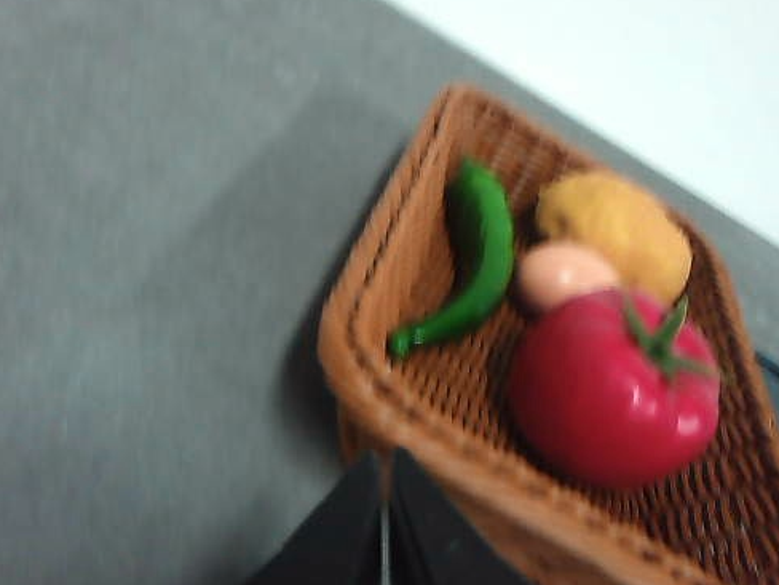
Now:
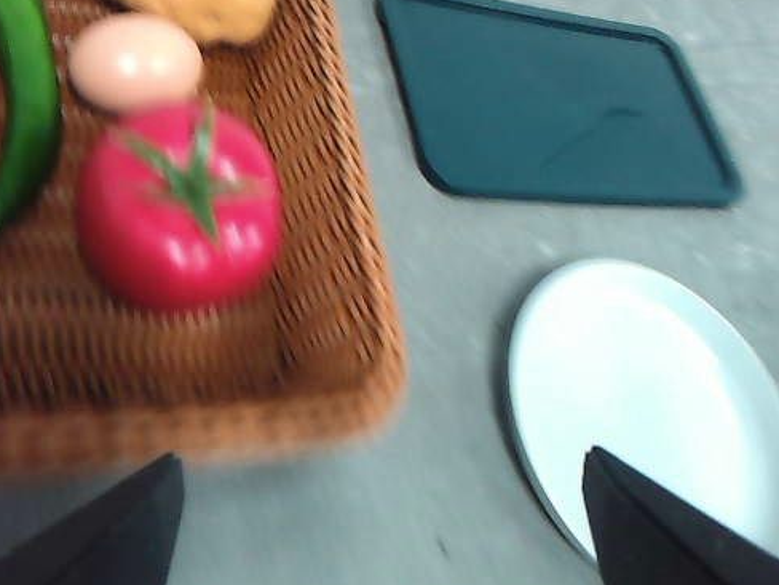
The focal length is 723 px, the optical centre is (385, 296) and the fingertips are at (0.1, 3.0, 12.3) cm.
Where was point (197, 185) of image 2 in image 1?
[662, 349]
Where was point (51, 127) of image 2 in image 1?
[499, 295]
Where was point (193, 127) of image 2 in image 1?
[660, 312]
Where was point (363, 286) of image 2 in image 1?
out of view
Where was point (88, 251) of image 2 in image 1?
[501, 392]
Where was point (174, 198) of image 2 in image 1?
[640, 352]
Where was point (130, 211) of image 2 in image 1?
[597, 346]
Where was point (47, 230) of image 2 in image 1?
[463, 365]
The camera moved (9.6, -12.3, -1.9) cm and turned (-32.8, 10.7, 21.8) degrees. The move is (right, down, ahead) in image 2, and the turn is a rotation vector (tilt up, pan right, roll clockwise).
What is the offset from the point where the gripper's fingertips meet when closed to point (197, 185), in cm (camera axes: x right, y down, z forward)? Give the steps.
In image 1: (662, 349)
Lens distortion: small
Corrected for the turn = (662, 349) rotated by (32.8, -10.7, -21.8) degrees = (463, -180)
Parallax in y = -180 - 185 = -365 px
Pixels from centre = -180 - 296 = -476 px
Depth = (focal length * move down - pixels from centre * move ahead) / parallax = (723 * (-12.3) - (-476) * (-1.9)) / (-365) = (-8892.9 - 904.4) / (-365) = -9797.3 / (-365) = 26.8 cm
Right of the camera = (x - centre x) * depth / focal length = (197 - 385) * 26.8 / 723 = -7.0 cm
Down from the camera = (y - centre y) * depth / focal length = (185 - 296) * 26.8 / 723 = -4.1 cm
From the fingertips = (right, down, depth) - fingertips = (-7.0, -4.1, 26.8) - (0.1, 3.0, 12.3) = (-7.1, -7.1, 14.5) cm
Between the fingers? no
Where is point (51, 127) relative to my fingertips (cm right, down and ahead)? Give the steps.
In image 1: (499, 295)
Lens distortion: small
Corrected for the turn = (499, 295) rotated by (32.8, -10.7, -21.8) degrees = (271, -184)
Parallax in y = -184 - 127 = -311 px
Pixels from centre = -184 - 296 = -480 px
Depth = (focal length * move down - pixels from centre * move ahead) / parallax = (723 * (-12.3) - (-480) * (-1.9)) / (-311) = (-8892.9 - 912) / (-311) = -9804.9 / (-311) = 31.5 cm
Right of the camera: about -14.4 cm
Down from the camera: about -7.3 cm
From the fingertips = (right, down, depth) - fingertips = (-14.4, -7.3, 31.5) - (0.1, 3.0, 12.3) = (-14.5, -10.3, 19.2) cm
Between the fingers? no
